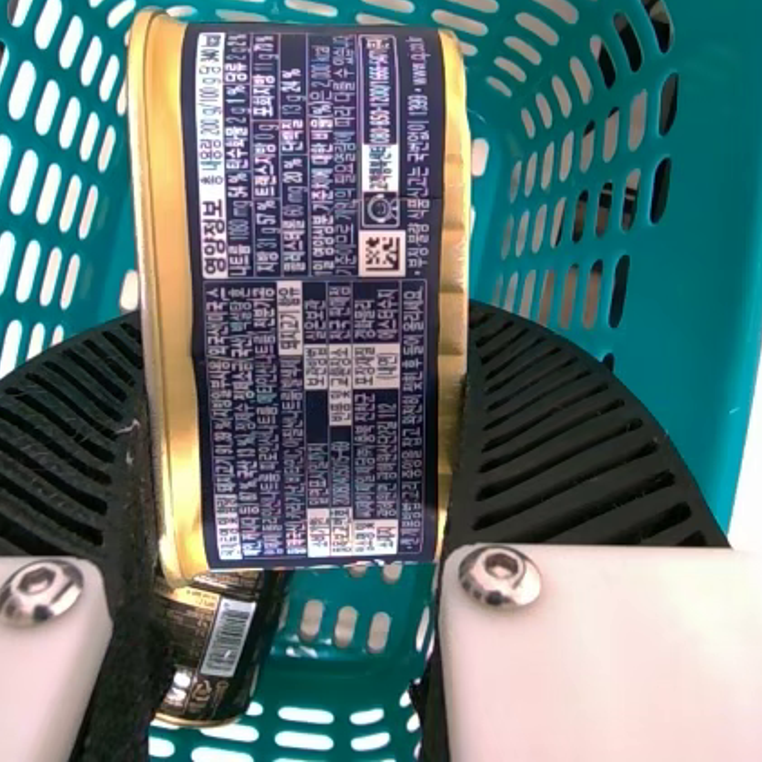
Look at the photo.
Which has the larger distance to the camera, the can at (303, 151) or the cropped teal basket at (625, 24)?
The cropped teal basket.
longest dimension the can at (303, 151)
About 8.3 cm.
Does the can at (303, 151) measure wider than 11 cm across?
Nope.
